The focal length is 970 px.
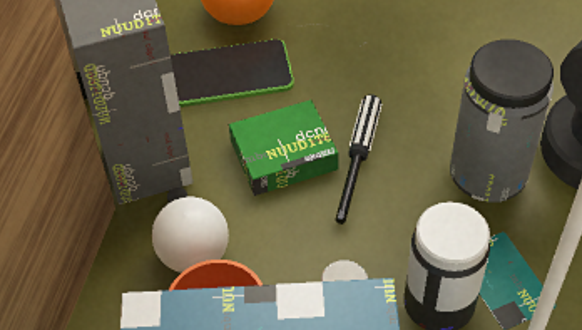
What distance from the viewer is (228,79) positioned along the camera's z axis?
99.0cm

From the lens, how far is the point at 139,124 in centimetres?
83.3

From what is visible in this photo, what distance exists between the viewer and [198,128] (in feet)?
3.158

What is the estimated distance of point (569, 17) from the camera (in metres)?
1.043

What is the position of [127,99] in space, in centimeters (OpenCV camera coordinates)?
(-13.5, -5.4, 80.4)

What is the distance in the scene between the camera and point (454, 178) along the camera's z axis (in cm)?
90.4

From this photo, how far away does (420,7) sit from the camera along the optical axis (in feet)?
3.471

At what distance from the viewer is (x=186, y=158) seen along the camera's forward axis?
888 mm

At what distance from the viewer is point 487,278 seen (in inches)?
33.39

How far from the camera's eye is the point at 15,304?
2.364 ft

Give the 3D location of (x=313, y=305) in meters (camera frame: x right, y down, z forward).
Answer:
(0.014, 0.089, 0.612)
